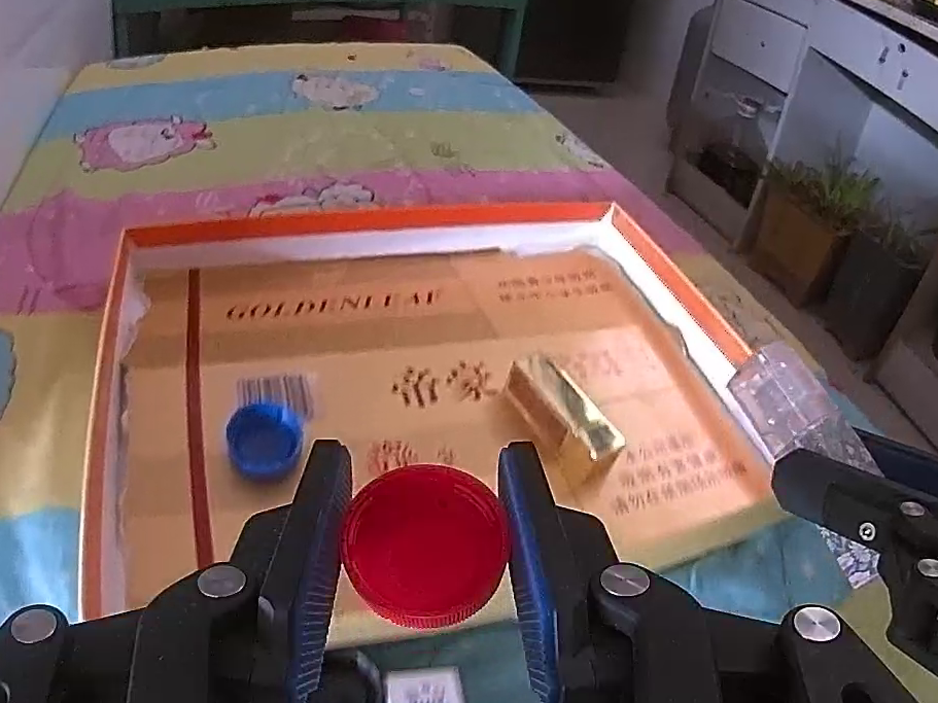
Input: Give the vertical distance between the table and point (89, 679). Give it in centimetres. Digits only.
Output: 12.9
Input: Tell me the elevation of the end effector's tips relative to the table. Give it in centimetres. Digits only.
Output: 10.0
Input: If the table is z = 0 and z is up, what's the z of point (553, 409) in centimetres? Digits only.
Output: 1.7
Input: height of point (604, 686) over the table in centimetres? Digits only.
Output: 13.5
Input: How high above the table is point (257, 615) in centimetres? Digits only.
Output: 12.8
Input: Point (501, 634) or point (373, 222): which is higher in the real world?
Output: point (373, 222)
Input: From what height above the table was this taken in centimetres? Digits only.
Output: 20.5
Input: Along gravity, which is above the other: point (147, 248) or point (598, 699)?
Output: point (598, 699)
